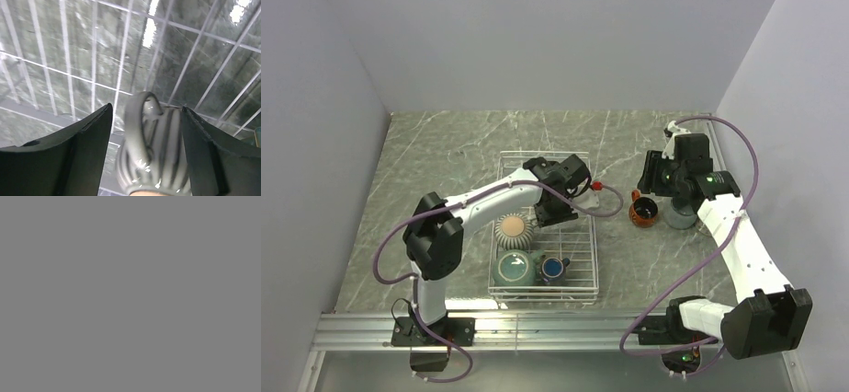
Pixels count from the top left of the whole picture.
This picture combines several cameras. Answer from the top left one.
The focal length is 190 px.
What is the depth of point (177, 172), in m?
0.139
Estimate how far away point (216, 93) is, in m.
0.226
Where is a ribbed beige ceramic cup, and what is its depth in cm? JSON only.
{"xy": [152, 155], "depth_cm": 14.1}
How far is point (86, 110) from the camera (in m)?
0.311
